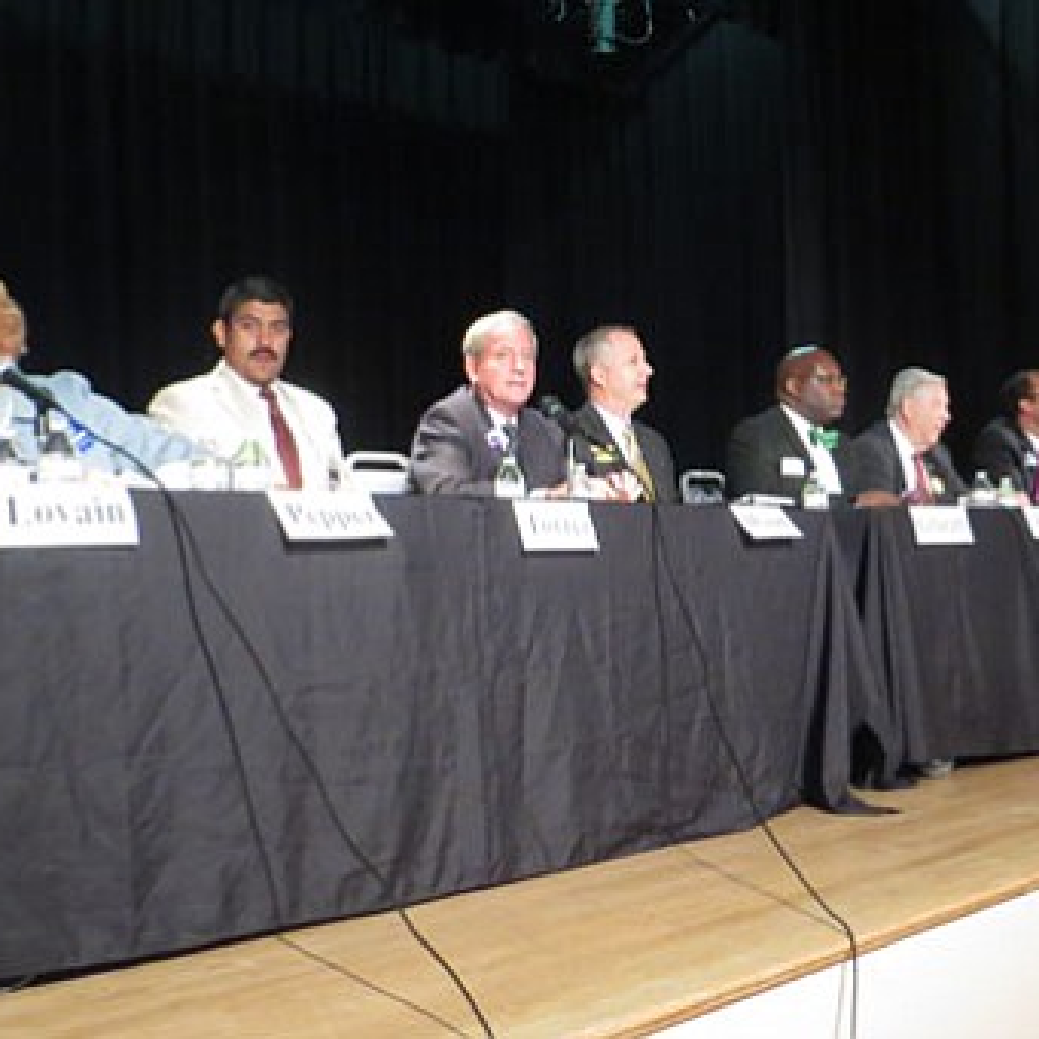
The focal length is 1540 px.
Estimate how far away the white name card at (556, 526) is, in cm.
220.1
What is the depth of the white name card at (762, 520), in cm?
259.4
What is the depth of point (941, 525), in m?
2.990
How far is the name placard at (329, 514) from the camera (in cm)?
190.7
